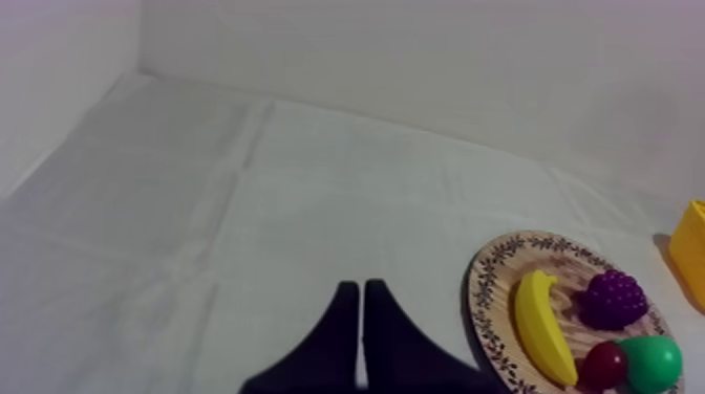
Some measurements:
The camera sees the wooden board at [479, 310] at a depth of 38.0 centimetres.
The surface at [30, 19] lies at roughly 30.9 centimetres from the camera.
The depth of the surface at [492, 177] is 62.7 centimetres.
